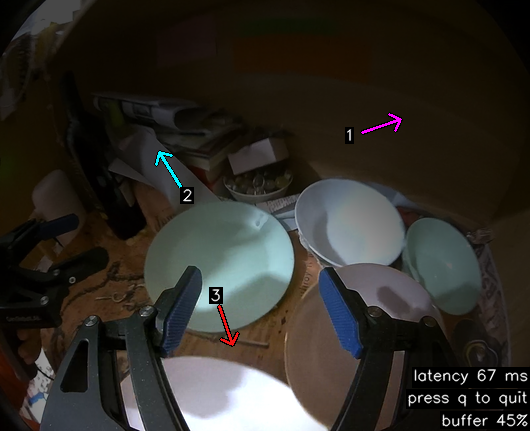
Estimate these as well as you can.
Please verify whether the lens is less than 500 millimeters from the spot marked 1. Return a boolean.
True

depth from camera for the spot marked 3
Around 173 millimeters

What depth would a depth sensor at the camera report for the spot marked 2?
Around 254 millimeters

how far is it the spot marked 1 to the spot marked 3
Around 349 millimeters

